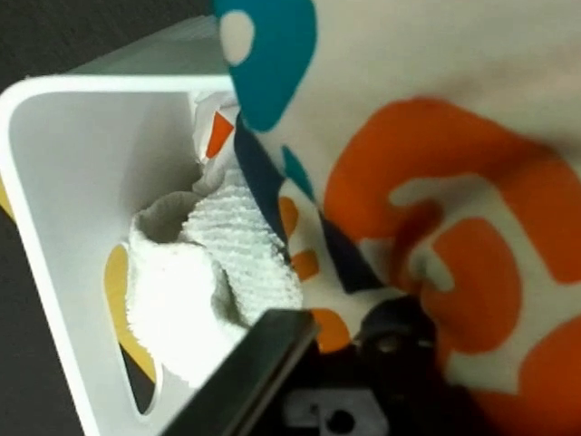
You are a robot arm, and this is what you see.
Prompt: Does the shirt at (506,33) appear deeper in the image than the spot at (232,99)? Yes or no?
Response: No

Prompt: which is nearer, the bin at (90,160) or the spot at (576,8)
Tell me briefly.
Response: The spot at (576,8).

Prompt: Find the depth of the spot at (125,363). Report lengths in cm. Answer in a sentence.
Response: It's 35.3 cm away.

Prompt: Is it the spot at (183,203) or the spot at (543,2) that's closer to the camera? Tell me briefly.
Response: Looks like the spot at (543,2).

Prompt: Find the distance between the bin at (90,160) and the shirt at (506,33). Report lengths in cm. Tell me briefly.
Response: Estimated: 23.1 cm.

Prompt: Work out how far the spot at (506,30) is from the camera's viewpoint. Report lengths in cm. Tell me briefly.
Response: Close to 11.7 cm.

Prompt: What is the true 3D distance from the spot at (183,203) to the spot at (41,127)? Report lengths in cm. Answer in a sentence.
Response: They're about 10.7 cm apart.

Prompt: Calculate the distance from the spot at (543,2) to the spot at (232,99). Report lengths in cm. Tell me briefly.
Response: Just about 24.2 cm.

